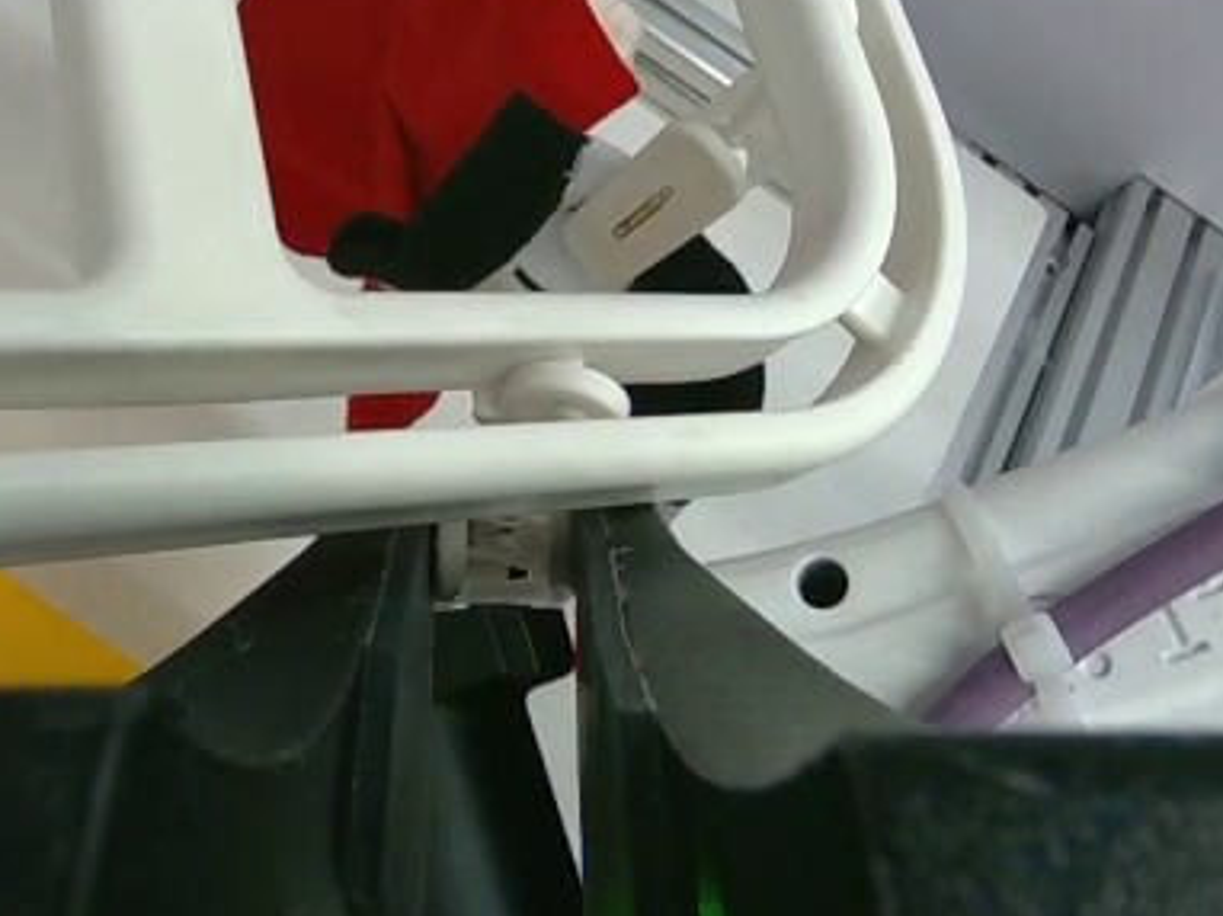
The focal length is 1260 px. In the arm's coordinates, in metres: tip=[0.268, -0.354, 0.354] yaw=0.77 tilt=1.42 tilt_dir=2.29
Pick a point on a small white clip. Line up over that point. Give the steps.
Small white clip: pixel (533, 542)
Going straight down, the gripper lands at: (504, 476)
Offset right in the image: about -0.002 m
Offset up in the image: about -0.015 m
Image right, in the arm's axes = (cos(yaw), sin(yaw)) = (cos(0.77), sin(0.77)) = (0.718, 0.696)
Image up, in the arm's axes = (-sin(yaw), cos(yaw)) = (-0.696, 0.718)
Move = offset right * image right + offset up * image up = -0.002 * (0.718, 0.696) + (-0.015) * (-0.696, 0.718) = (0.009, -0.012) m
Target = tip + move = (0.268, -0.354) + (0.009, -0.012) = (0.277, -0.366) m
Length of the move = sqrt(0.009^2 + (-0.012)^2) = 0.015 m
Lined up before the move (within 0.02 m)? 0.015 < 0.02, so yes
